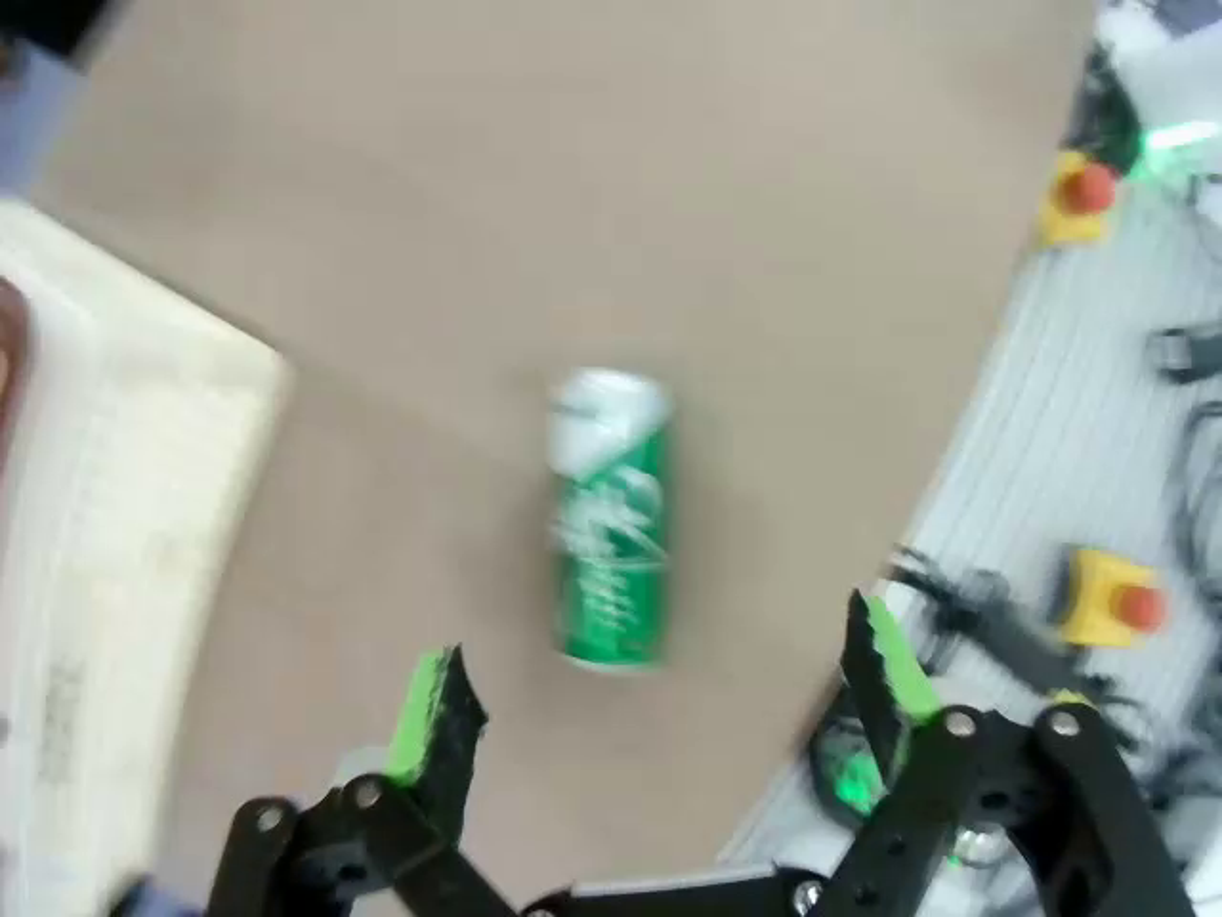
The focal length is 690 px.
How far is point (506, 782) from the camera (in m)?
0.366
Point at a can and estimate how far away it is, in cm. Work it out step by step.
Location: (608, 411)
Edges: (604, 667), (612, 369)
Span in pixels = sqrt((612 - 604)^2 + (667 - 369)^2) = 298 px
Physical span ≈ 13.9 cm
Distance from the camera = focal length * physical span / span in pixels = 690 * 13.9 / 298 = 32.2 cm
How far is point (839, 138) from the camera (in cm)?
34.8
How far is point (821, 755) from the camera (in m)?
0.482
